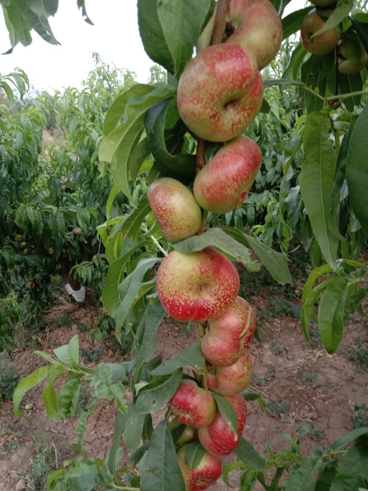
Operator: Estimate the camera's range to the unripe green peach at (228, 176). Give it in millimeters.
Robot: 332
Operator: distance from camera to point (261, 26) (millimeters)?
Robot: 324
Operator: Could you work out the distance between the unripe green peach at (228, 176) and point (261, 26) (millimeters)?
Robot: 95
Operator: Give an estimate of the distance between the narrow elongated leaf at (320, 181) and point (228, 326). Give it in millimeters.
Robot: 149
